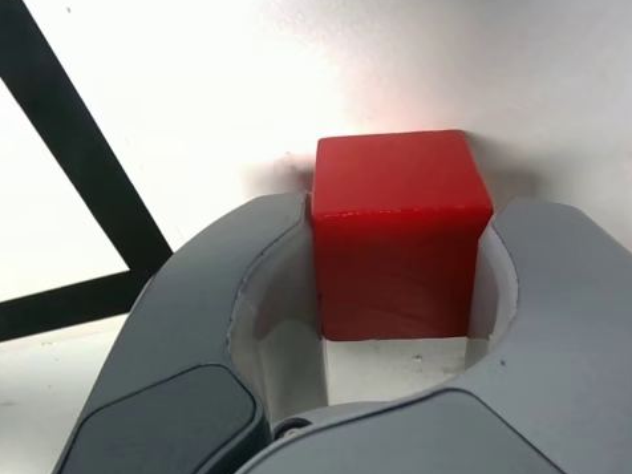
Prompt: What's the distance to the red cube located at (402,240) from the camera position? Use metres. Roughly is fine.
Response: 0.11

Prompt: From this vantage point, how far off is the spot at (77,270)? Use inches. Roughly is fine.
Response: 7

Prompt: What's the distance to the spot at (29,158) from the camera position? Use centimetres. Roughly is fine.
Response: 15

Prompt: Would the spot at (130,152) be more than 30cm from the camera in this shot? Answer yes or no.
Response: no

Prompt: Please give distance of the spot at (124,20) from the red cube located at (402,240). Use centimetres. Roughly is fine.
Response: 9

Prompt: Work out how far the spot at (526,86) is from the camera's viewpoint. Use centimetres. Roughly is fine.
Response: 14

